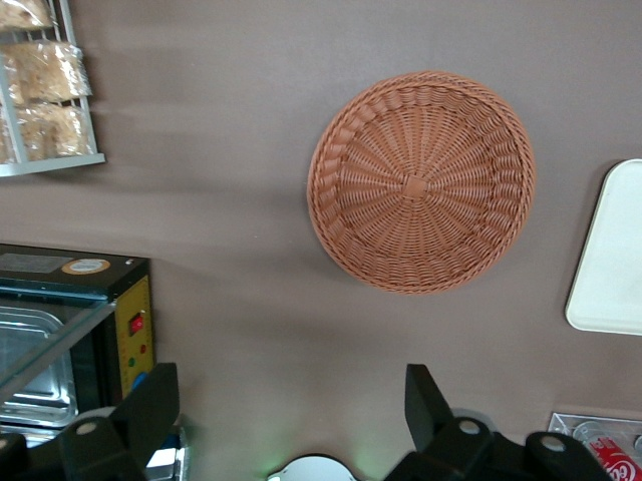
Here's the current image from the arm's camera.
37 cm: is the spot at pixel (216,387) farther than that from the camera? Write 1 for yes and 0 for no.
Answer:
1
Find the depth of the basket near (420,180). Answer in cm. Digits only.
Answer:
55
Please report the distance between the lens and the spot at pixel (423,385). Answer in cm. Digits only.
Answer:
13
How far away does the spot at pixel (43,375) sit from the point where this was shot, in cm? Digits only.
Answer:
57
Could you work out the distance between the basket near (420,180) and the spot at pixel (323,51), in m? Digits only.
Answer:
0.22
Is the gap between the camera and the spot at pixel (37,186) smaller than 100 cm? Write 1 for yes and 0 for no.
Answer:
1
